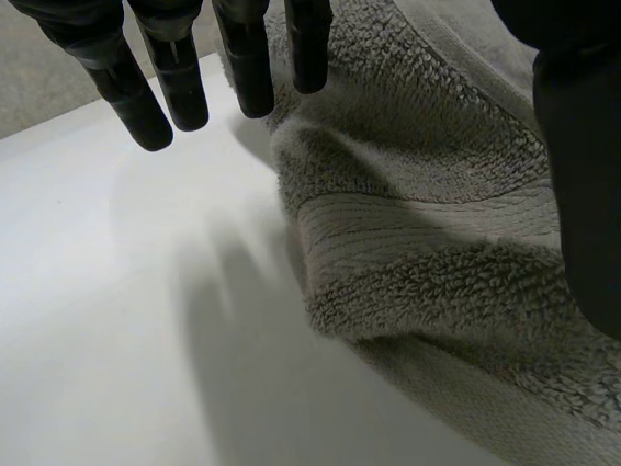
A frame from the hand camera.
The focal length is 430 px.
So how far away from us is point (12, 161) in this picture, in centimeters?
=> about 51.4 centimetres
Can you tell me whether point (37, 306) or point (184, 311) is closer to the camera?
=> point (184, 311)
I'm wondering how far point (22, 57) is from point (37, 306). Give it in centimeters.
=> about 52.7 centimetres
What depth would a depth sensor at the camera report for point (22, 57), in centimeters?
=> about 62.0 centimetres
What's the spatial distance between point (255, 351) and point (246, 234), in centimeters?
=> about 8.7 centimetres
Can you tell how far point (246, 234) is from the camera, in centimeters?
=> about 25.8 centimetres
